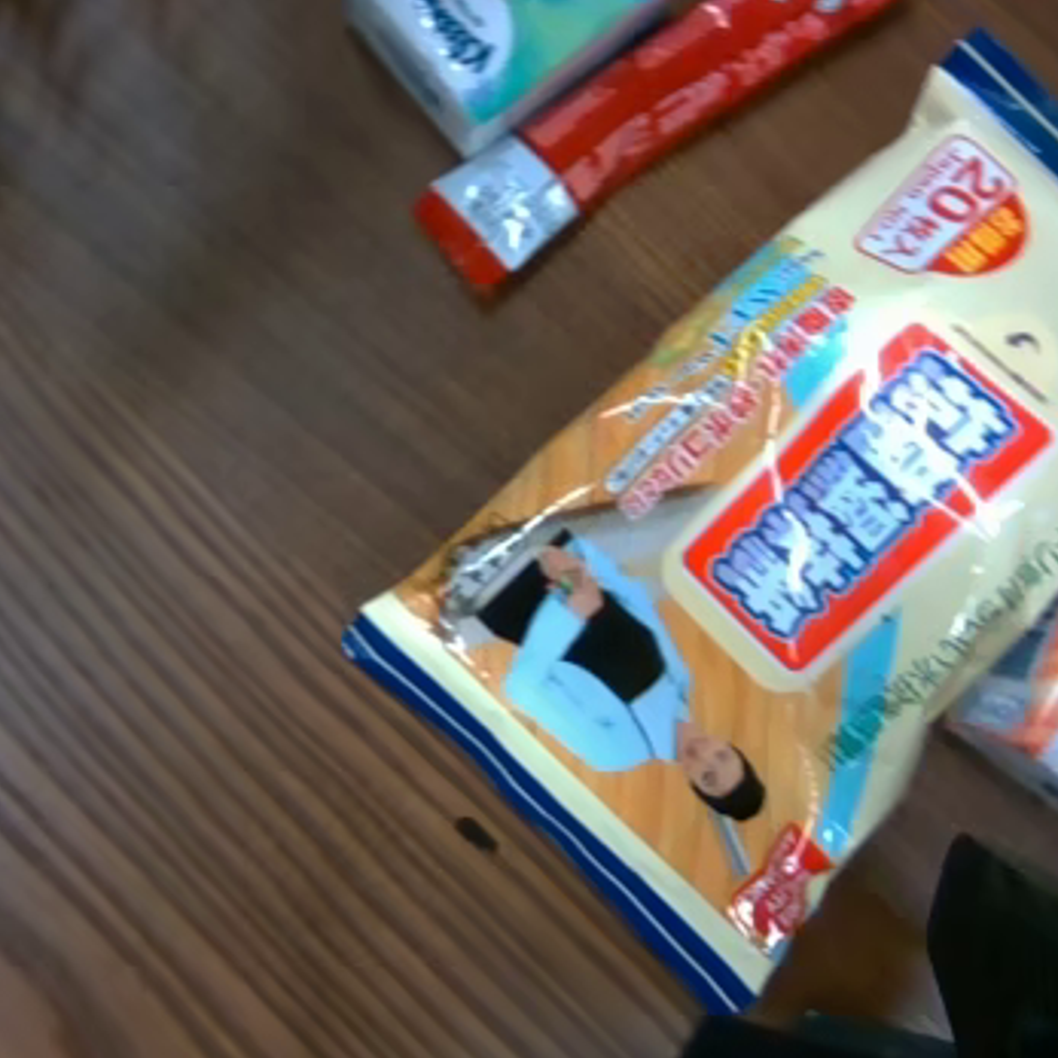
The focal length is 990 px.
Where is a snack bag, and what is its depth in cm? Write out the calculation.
Position in the image: (992, 376)
Endpoints: (682, 321), (999, 655)
Size in the image = √((999 - 682)² + (655 - 321)²) = 460 px
Physical size ≈ 11.2 cm
Depth = focal length · physical size / size in the image = 990 · 11.2 / 460 = 24.1 cm
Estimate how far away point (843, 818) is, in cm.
24.1
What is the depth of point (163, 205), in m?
0.263
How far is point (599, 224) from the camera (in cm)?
27.4
